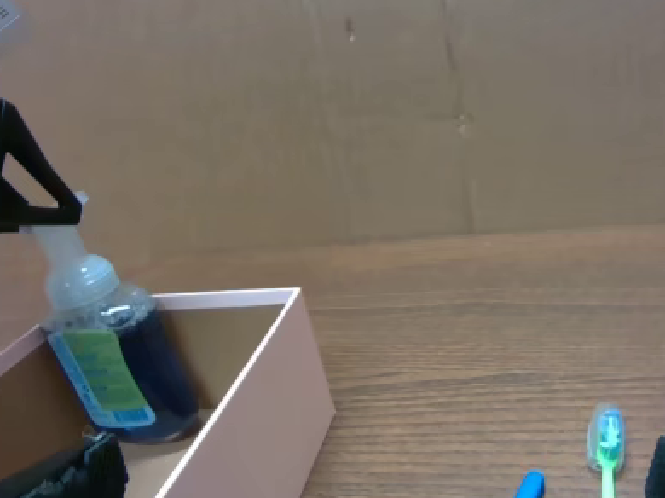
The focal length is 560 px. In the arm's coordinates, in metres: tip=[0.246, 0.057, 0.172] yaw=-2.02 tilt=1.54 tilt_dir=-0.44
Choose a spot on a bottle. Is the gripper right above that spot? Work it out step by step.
Bottle: pixel (111, 345)
Spot straight below the gripper: below the picture
Offset right in the picture ≈ -0.192 m
Offset up in the picture ≈ 0.221 m
Picture right, in the arm's axes = (cos(yaw), sin(yaw)) = (cos(-2.02), sin(-2.02)) = (-0.434, -0.901)
Picture up, in the arm's axes = (-sin(yaw), cos(yaw)) = (0.901, -0.434)
Move = offset right × picture right + offset up × picture up = -0.192 × (-0.434, -0.901) + 0.221 × (0.901, -0.434) = (0.282, 0.077) m
New position = tip + move = (0.246, 0.057) + (0.282, 0.077) = (0.528, 0.134) m
Distance to move = √(0.282² + 0.077²) = 0.292 m
Lined up (within 0.02 m)? 0.292 ≥ 0.02, so no
